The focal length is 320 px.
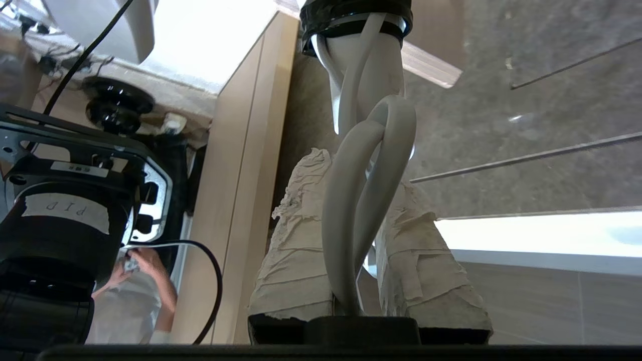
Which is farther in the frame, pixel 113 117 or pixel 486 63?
pixel 113 117

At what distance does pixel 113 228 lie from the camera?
0.905ft

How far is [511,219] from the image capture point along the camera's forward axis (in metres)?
0.34

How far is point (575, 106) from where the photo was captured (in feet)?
1.01

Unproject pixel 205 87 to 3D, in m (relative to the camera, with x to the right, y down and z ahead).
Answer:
(-0.474, -0.376, 1.299)

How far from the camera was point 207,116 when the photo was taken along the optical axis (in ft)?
4.97

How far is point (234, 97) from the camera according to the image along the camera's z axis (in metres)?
1.10

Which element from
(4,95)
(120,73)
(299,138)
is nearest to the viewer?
(4,95)

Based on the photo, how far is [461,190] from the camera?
1.322 ft

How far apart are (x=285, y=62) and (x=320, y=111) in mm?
146

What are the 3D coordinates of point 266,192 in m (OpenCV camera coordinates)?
(-0.125, 0.026, 0.719)

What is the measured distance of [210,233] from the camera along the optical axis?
3.153ft

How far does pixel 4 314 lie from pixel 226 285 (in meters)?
0.55

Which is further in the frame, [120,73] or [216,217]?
[120,73]

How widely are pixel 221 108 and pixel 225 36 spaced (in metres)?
0.31

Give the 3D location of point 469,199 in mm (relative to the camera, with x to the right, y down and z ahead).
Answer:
(178, 23, 389)

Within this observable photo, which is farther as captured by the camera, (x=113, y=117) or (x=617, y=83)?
(x=113, y=117)

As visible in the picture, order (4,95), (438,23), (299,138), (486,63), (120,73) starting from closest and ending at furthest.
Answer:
(438,23)
(486,63)
(4,95)
(299,138)
(120,73)

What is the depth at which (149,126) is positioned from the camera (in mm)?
1587

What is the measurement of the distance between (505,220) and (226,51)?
3.322ft

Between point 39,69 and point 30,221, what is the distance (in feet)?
4.44

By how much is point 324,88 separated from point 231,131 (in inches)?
14.50

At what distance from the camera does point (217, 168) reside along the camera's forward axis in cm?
107.8
